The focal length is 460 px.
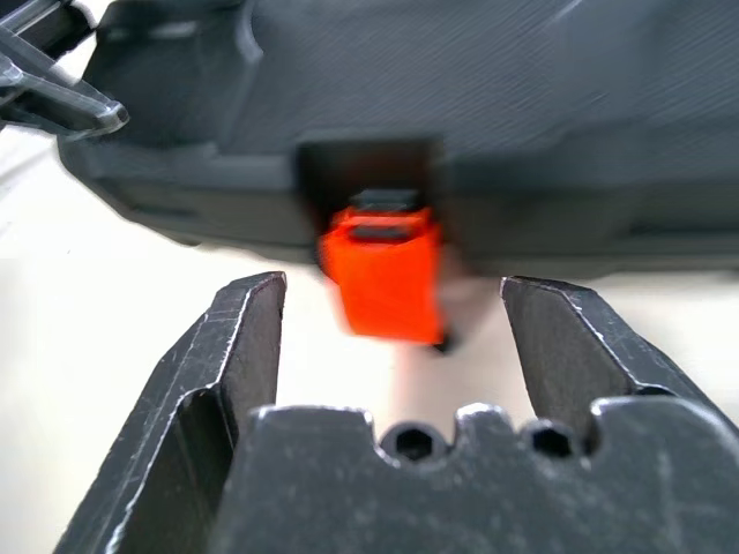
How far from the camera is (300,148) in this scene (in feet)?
0.36

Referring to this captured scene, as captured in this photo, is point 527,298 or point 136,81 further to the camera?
point 136,81

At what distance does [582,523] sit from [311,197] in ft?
0.30

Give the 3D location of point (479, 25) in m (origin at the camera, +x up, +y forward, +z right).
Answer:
(0.057, 0.103, 0.026)

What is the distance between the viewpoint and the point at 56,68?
0.10 meters

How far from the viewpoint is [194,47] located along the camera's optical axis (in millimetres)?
136

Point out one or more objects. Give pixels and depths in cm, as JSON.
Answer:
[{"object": "orange latch", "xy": [381, 270], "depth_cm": 11.1}]

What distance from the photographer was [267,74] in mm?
121

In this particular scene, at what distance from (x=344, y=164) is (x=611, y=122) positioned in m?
0.06

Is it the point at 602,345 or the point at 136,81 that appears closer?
the point at 602,345

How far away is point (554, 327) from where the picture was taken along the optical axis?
83 millimetres

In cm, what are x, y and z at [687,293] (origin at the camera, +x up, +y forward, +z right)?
(-0.5, 12.7, 9.1)

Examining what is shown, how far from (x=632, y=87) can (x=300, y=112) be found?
73mm

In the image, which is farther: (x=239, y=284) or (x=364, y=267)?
(x=364, y=267)

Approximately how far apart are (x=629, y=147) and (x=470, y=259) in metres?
0.05

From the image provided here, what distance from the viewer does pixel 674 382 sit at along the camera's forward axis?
6.0cm

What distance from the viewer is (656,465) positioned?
4.9 cm

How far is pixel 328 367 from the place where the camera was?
0.15m
